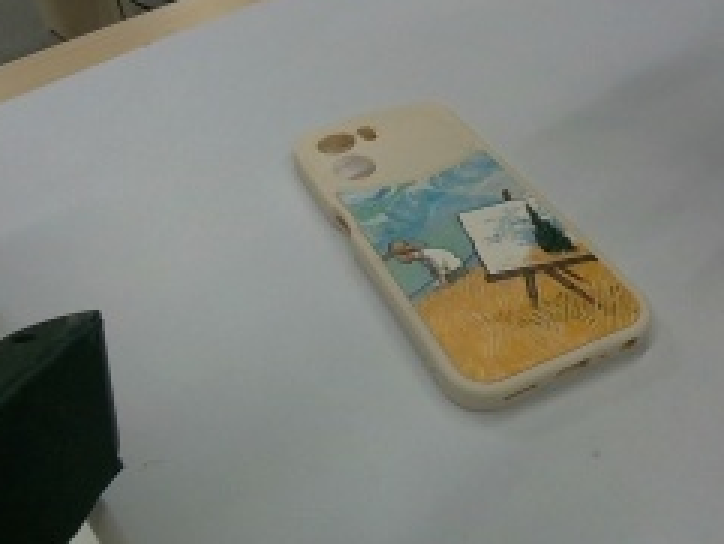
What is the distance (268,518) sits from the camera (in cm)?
19.0

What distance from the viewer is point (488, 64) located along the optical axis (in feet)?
1.299

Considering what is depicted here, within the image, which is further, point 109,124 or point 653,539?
point 109,124

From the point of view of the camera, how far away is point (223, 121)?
14.00 inches

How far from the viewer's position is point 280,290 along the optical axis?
259 mm

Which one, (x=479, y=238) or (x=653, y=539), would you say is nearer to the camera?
(x=653, y=539)

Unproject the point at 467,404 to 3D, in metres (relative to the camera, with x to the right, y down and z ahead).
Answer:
(0.035, 0.044, 0.214)

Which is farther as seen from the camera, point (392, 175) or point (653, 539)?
point (392, 175)

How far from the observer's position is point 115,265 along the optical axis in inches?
10.71

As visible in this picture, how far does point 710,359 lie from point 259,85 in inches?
10.98

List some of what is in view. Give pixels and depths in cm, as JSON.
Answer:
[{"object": "phone case", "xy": [476, 265], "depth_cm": 24.8}]

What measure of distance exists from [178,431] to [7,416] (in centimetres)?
15.1

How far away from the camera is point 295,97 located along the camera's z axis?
37.2 cm

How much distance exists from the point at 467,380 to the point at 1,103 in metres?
0.320

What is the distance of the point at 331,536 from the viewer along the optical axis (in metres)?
0.185

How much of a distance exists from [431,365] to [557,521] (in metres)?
0.064

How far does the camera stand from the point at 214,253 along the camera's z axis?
0.277 metres

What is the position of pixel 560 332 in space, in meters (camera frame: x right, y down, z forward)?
(0.069, 0.021, 0.225)
